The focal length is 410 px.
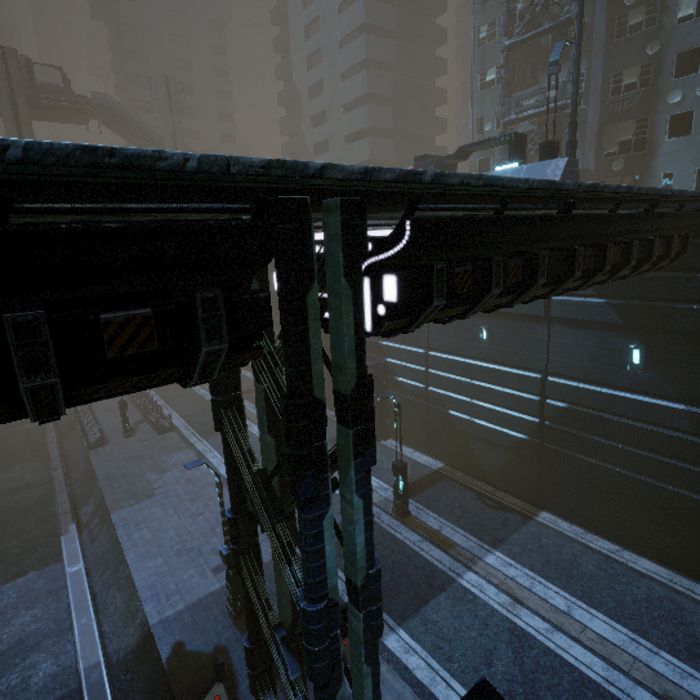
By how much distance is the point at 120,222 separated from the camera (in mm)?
3077

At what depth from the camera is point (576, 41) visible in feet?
53.2

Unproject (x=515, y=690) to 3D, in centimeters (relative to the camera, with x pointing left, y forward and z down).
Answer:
(-423, 1114, 880)

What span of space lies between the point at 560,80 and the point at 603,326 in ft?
63.9

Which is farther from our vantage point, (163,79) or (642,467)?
(163,79)

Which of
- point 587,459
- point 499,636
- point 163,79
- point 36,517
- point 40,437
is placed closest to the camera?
point 499,636

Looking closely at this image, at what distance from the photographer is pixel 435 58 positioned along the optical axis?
145ft

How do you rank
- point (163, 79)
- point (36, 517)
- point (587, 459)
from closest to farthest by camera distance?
point (587, 459)
point (36, 517)
point (163, 79)

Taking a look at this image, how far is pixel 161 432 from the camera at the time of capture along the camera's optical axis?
87.8 ft

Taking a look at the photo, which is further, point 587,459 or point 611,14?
point 611,14

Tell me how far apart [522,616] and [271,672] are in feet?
27.4

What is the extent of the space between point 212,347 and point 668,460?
16041 mm

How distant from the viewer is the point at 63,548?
17.1m

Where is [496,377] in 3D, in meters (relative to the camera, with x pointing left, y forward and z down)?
(-6.35, 18.40, 1.17)

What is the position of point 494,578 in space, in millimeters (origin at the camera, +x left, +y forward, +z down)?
(-4912, 14658, 7832)

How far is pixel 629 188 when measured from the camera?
22.0 ft

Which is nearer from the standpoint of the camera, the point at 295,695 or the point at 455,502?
the point at 295,695

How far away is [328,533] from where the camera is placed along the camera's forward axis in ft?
18.5

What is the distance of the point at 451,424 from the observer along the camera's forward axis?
68.7 feet

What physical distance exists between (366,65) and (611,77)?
24.2 metres

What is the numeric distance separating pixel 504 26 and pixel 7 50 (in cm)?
4109

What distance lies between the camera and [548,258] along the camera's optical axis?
7.45 metres

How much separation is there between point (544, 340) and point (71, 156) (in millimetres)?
17182
